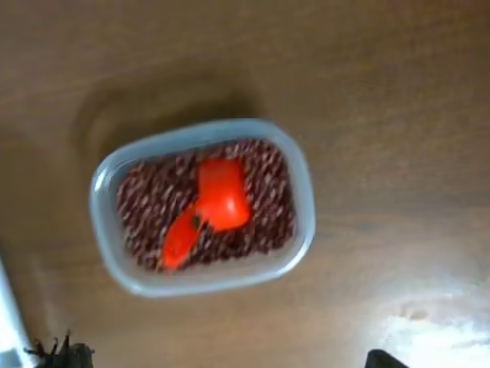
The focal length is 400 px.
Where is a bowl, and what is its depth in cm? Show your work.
Position in the image: (219, 276)
Edge pixels: (95, 230), (311, 187)
Size in the image = sqrt((311 - 95)^2 + (230 - 187)^2) = 220 px
True size: about 16.4 cm
Distance = focal length * true size / size in the image = 400 * 16.4 / 220 = 29.8 cm
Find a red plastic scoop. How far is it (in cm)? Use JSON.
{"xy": [219, 209], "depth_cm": 29.8}
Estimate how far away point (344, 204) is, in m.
0.352
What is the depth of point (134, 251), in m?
0.322
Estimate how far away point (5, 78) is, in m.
0.370
